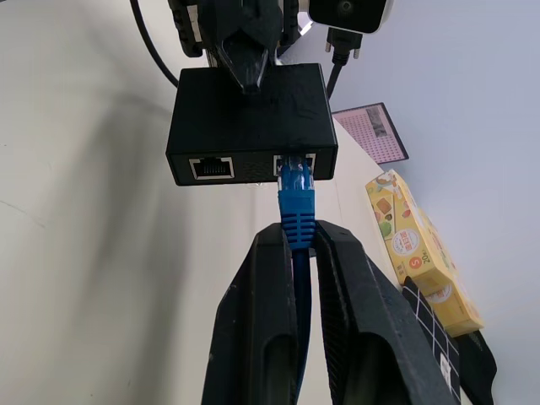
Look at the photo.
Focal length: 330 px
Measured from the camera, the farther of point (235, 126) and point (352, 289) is point (235, 126).
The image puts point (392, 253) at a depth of 52 centimeters.
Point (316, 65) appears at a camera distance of 14 centimeters.
